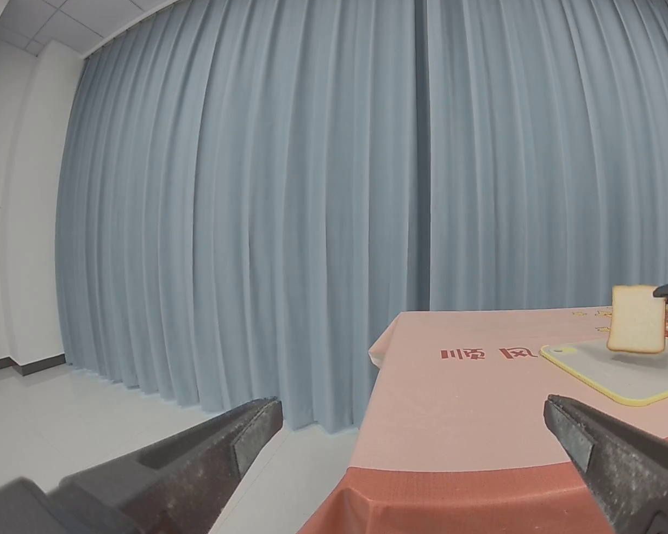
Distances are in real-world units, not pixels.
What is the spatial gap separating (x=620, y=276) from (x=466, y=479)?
141.4 centimetres

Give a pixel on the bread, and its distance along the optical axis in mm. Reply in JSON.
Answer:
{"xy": [638, 319], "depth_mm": 220}

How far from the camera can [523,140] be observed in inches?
38.85

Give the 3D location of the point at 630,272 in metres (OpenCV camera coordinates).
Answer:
(1.338, 0.031, 0.846)

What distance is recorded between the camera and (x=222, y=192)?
4.718 ft

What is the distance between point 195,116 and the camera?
147.8 cm

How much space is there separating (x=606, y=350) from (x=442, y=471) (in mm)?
344

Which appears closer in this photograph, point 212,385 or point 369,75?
point 369,75

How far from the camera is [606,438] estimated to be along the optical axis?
0.153 ft

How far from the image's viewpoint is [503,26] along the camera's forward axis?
974 millimetres

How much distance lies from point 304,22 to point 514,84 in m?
1.144

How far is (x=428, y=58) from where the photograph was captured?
1.076m

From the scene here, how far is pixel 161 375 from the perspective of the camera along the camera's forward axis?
166.3 centimetres

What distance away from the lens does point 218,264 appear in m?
1.464

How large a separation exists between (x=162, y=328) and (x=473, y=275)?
5.786ft

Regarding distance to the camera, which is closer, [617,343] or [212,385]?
[617,343]

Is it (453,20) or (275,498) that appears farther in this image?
(453,20)

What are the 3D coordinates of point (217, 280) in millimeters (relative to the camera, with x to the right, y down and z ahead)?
(-609, 70, 1470)

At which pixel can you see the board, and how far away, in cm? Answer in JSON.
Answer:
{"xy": [641, 371], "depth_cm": 20.0}
